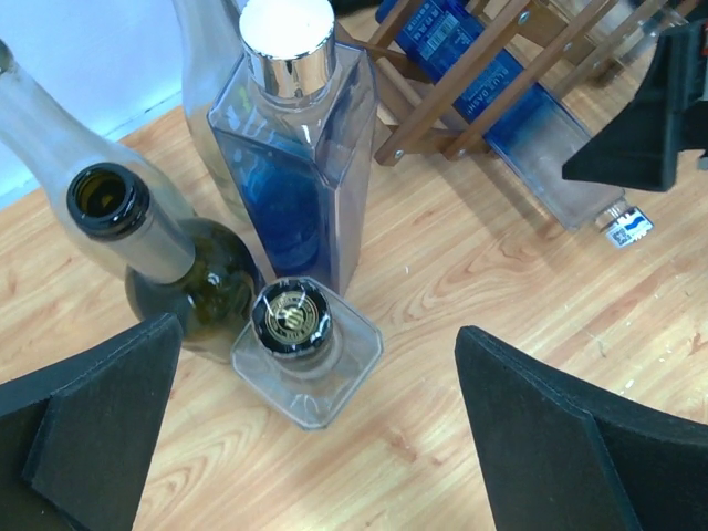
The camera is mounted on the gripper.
At what distance from the camera does the silver cap at <292, 55> appear?
Answer: Approx. 16.1 cm
How far away from the viewer does the spot at <103, 499> sit?
Answer: Approx. 9.7 cm
The spot at <13, 215> closer than the dark green bottle at <173, 254>?
Answer: No
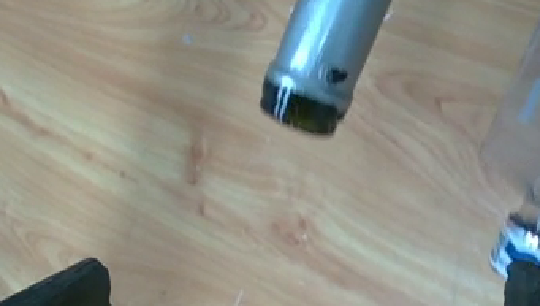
At what distance from the camera does the spot at <437, 194> appear?
Answer: Approx. 35.4 cm
How far away from the viewer does the spot at <230, 80> sit?
Answer: Approx. 43.8 cm
The spot at <174, 80> closer than the spot at <471, 84>?
Answer: No
